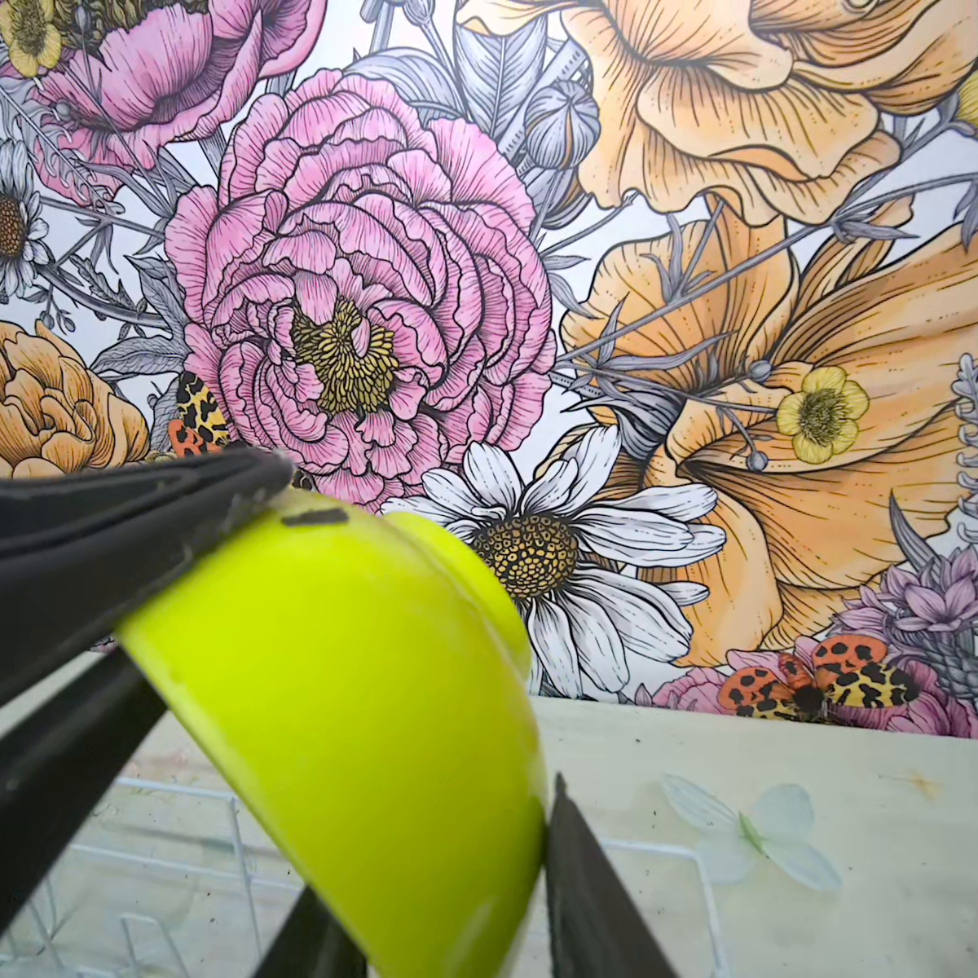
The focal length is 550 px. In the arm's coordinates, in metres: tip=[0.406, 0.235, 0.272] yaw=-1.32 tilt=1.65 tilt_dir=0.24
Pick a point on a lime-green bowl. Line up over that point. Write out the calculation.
Lime-green bowl: at (336, 649)
Where the gripper would land: (452, 832)
Error right in the image ≈ -0.011 m
Error up in the image ≈ -0.011 m (measured parallel to the ground, though from here the point appears above the landing spot)
Image right, in the arm's axes = (cos(yaw), sin(yaw)) = (cos(-1.32), sin(-1.32)) = (0.248, -0.969)
Image up, in the arm's axes = (-sin(yaw), cos(yaw)) = (0.969, 0.248)
Move = error right × image right + error up × image up = -0.011 × (0.248, -0.969) + (-0.011) × (0.969, 0.248) = (-0.013, 0.008) m
Goal = tip + move = (0.406, 0.235) + (-0.013, 0.008) = (0.393, 0.243) m
Distance to move = √((-0.013)² + 0.008²) = 0.015 m
Lined up already (within 0.02 m)? 0.015 < 0.02, so yes
